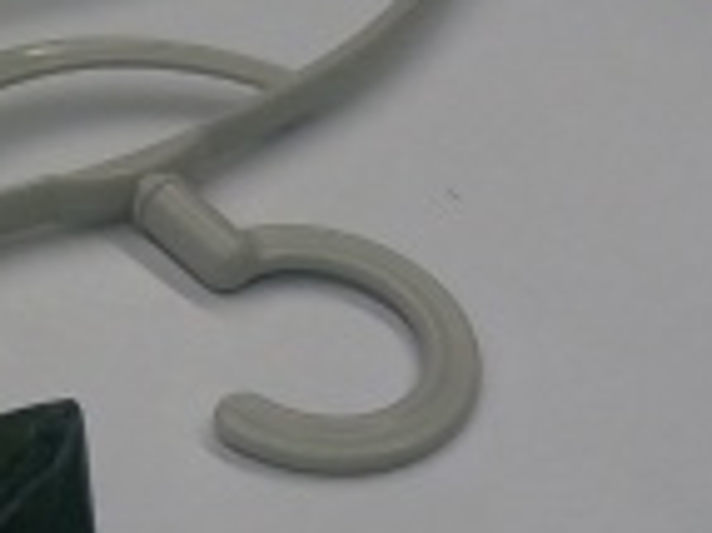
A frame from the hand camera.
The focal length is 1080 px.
The hook seen at (445, 361) is at a depth of 22 cm.
Measured point to point, the surface at (67, 261) and the hook seen at (445, 361) are 8 cm apart.
Seen from the camera, the surface at (575, 505) lies at a depth of 19 cm.
The surface at (67, 261) is at a depth of 22 cm.
From the look of it, the surface at (550, 251) is 26 cm from the camera.
From the camera's viewpoint, the closer of the surface at (296, 181) and the surface at (674, 27) is the surface at (296, 181).
